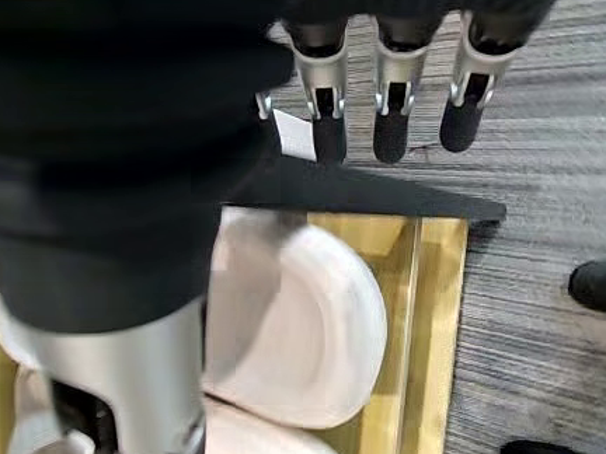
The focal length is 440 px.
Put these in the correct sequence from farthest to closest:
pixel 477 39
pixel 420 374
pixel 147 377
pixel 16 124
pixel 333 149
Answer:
pixel 420 374, pixel 333 149, pixel 477 39, pixel 147 377, pixel 16 124

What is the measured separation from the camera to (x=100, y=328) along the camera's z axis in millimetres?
64

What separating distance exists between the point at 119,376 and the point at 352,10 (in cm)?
6.9

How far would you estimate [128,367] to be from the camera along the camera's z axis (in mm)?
71

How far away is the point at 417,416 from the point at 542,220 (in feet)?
0.94

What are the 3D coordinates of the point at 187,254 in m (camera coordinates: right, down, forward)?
(-0.017, 0.004, 0.065)

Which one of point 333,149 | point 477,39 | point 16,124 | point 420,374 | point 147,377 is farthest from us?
point 420,374

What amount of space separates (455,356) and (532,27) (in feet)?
1.86

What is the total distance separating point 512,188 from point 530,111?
0.317 feet

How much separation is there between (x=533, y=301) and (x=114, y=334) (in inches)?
22.88

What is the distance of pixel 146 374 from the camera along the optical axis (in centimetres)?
7.4

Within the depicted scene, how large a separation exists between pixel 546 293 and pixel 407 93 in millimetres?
479

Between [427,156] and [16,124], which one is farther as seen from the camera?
[427,156]

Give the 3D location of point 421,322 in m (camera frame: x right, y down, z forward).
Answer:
(0.144, 0.117, 0.530)

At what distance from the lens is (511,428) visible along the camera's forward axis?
1.823ft

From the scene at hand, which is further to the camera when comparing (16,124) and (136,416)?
(136,416)

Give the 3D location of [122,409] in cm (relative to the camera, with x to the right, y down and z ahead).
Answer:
(-3.2, 3.3, 7.7)

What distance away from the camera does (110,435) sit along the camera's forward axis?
80 millimetres

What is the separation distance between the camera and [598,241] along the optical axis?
518 millimetres

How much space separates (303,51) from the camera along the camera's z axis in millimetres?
124

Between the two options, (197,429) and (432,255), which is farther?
(432,255)

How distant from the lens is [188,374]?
81mm

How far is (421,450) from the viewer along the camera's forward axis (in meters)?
0.54
